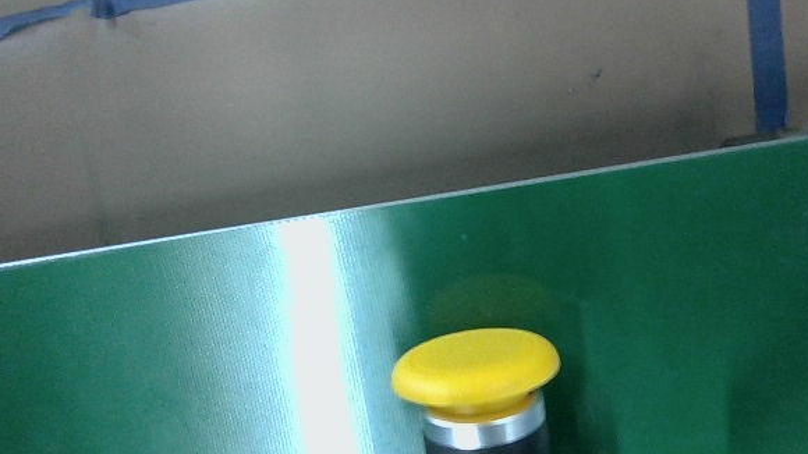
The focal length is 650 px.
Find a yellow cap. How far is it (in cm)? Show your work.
Location: (478, 373)
Edge pixels: (393, 374), (553, 374)
Apparent size = 553 - 393 = 160 px
Physical size ≈ 3.9 cm
Distance = focal length · physical size / apparent size = 650 · 3.9 / 160 = 15.8 cm
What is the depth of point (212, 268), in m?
0.178
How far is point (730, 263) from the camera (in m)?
0.156
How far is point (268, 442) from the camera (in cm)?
18.4
